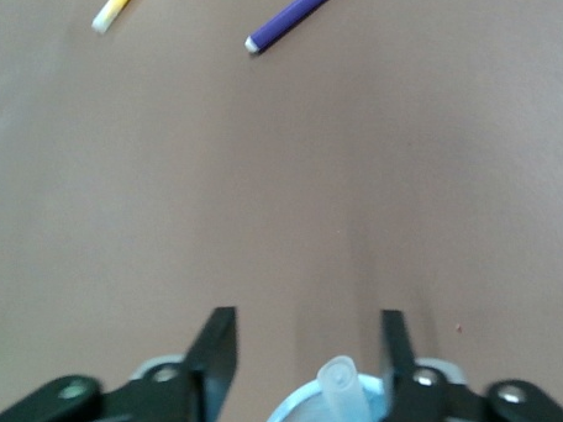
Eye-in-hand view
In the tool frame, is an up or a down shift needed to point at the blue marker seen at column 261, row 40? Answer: up
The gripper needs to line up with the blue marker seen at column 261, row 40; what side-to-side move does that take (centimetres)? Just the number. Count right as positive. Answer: -5.9
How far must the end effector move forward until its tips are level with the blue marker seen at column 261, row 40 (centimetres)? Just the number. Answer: 27.8
